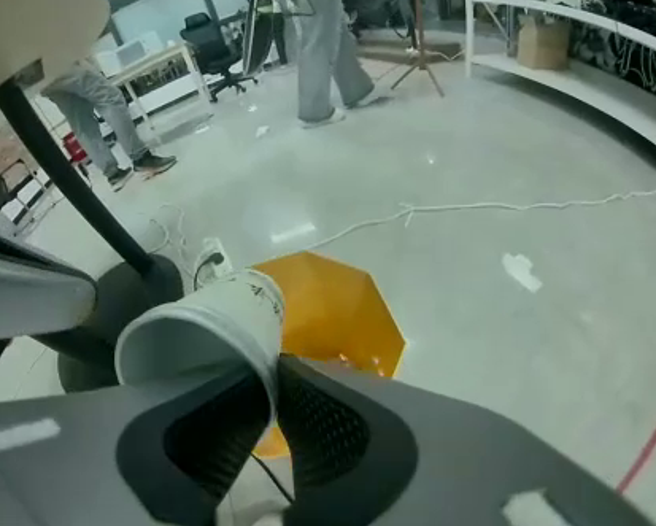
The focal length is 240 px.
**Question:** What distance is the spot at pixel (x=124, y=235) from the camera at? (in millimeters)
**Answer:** approx. 608 millimeters

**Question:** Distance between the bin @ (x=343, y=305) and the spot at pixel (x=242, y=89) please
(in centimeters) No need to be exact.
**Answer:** approx. 312 centimeters

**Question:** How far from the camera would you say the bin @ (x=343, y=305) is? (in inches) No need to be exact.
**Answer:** approx. 14 inches

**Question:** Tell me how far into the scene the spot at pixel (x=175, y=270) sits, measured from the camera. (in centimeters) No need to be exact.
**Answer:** approx. 69 centimeters

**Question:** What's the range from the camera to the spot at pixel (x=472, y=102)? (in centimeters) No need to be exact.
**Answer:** approx. 123 centimeters

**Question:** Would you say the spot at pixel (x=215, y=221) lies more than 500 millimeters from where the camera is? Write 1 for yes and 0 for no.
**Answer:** 1

